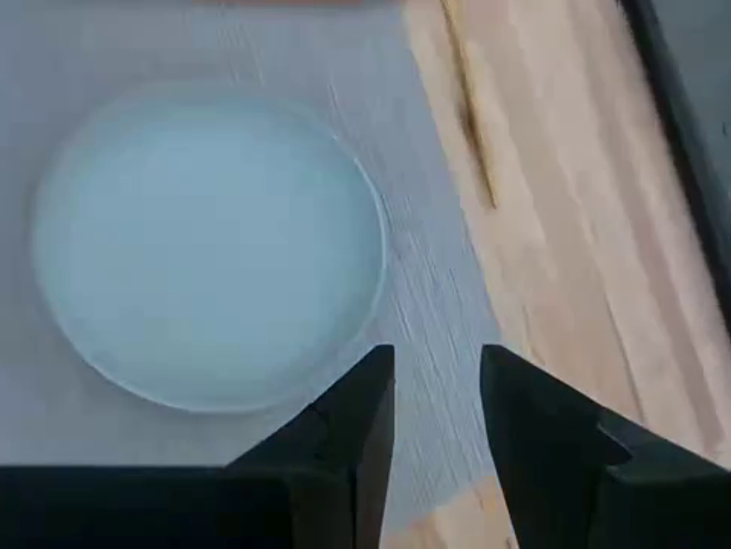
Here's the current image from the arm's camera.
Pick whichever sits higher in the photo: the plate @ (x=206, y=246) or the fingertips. The plate @ (x=206, y=246) is higher in the photo.
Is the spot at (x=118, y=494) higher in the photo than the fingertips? No.
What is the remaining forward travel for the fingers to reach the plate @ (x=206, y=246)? Depth-wise, along the approach, the plate @ (x=206, y=246) lies in front of the fingers by 19.5 centimeters.
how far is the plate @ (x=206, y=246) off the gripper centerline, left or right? Relative to the jaws, the side-to-side position of the plate @ (x=206, y=246) is 12.3 centimeters left.
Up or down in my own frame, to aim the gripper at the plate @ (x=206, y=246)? To aim directly at the plate @ (x=206, y=246), the end effector must shift, in its own frame, down.
